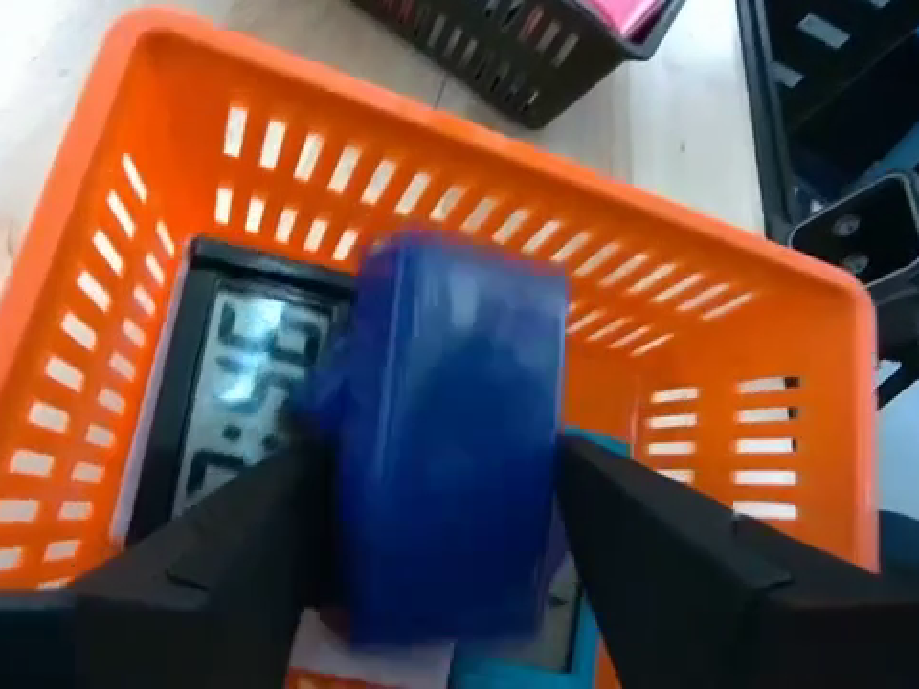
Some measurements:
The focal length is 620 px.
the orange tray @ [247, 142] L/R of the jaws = left
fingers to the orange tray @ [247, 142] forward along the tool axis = 0.034 meters
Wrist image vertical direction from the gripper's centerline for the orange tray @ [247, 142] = up
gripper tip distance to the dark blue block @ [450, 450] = 0.019 meters
